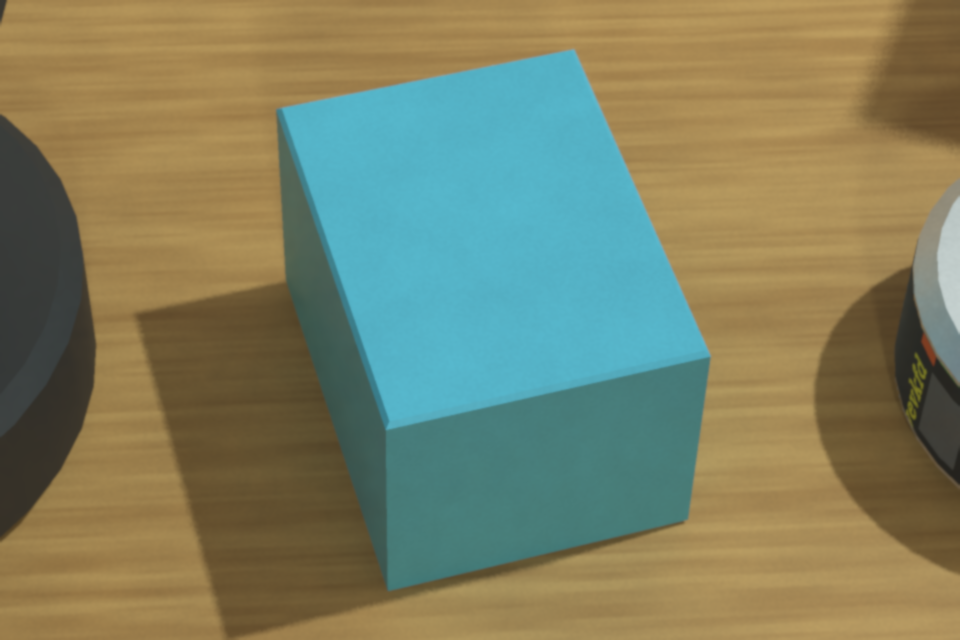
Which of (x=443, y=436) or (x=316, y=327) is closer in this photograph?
(x=443, y=436)

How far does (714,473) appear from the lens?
0.528m

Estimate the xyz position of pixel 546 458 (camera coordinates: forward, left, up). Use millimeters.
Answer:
(489, -12, -25)

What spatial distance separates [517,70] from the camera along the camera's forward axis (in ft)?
1.713

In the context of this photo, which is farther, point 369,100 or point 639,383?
point 369,100

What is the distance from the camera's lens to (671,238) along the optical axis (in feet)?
1.856

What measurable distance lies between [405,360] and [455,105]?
6.3 centimetres

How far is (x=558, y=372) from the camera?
0.476 metres

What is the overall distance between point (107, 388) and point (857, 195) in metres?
0.164

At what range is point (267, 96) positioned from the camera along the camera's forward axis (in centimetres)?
58.9

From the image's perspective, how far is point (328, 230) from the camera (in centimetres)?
49.5

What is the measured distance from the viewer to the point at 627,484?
1.652ft

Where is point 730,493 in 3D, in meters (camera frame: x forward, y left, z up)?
(0.525, -0.049, -0.034)

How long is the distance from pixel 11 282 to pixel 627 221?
117 mm

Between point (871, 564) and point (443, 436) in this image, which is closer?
point (443, 436)

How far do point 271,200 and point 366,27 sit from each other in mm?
55

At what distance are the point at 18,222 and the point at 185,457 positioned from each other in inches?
2.20

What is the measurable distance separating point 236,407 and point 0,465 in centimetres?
5.7

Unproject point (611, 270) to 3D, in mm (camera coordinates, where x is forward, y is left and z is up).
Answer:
(491, -24, 9)

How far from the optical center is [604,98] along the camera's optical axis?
0.591 meters

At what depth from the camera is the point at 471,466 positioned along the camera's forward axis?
0.484 metres
